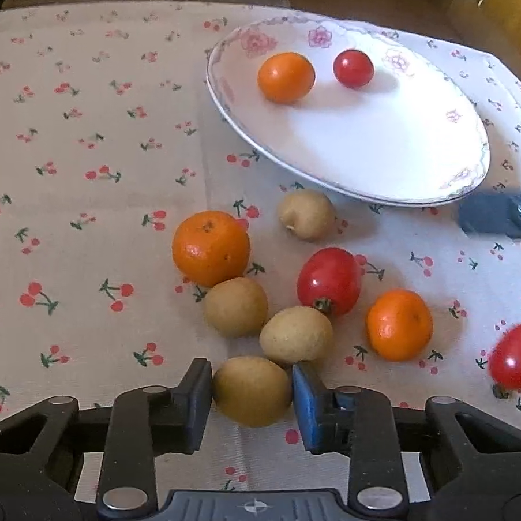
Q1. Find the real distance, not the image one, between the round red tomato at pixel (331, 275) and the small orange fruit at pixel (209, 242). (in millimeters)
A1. 55

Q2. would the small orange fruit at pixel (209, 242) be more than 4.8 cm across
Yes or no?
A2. no

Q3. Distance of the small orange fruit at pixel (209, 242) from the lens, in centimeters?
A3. 17.9

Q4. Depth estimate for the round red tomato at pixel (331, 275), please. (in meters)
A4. 0.187

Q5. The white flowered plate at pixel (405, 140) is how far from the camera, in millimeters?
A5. 272

